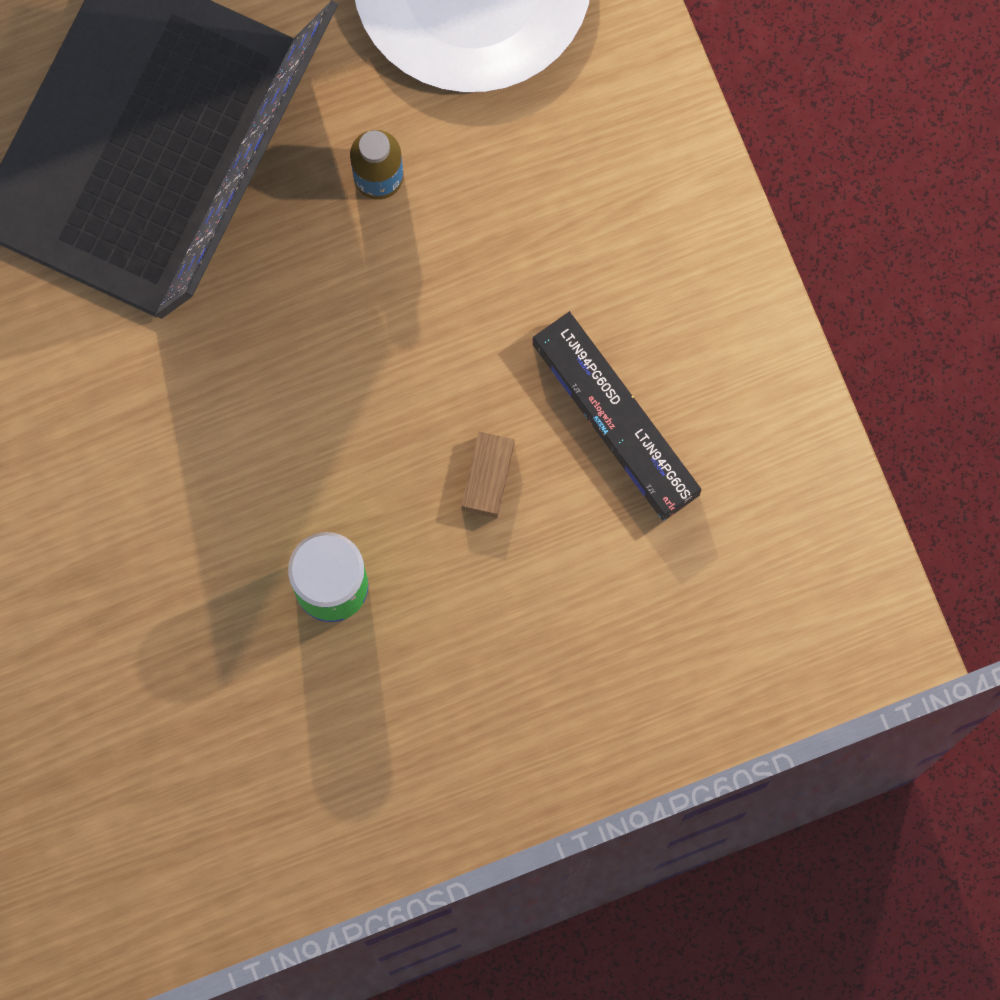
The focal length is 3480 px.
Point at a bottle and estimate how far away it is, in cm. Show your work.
Location: (376, 164)
Opposite edges: (352, 168), (401, 160)
Size in the image = sqrt((401 - 352)^2 + (168 - 160)^2) = 50 px
Physical size: about 4.9 cm
Distance = focal length * physical size / size in the image = 3480 * 4.9 / 50 = 341.0 cm
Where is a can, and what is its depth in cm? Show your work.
Location: (328, 576)
Opposite edges: (292, 586), (364, 567)
Size in the image = sqrt((364 - 292)^2 + (586 - 567)^2) = 74 px
Physical size: about 7.2 cm
Distance = focal length * physical size / size in the image = 3480 * 7.2 / 74 = 338.6 cm
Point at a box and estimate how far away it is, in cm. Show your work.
Location: (616, 416)
Opposite edges: (549, 325), (683, 506)
Size in the image = sqrt((683 - 549)^2 + (506 - 325)^2) = 225 px
Physical size: about 22.7 cm
Distance = focal length * physical size / size in the image = 3480 * 22.7 / 225 = 351.1 cm
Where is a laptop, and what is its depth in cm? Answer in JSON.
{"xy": [147, 143], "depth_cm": 356.6}
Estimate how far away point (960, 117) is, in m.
4.32
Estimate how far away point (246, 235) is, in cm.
356.1
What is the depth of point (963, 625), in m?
4.21
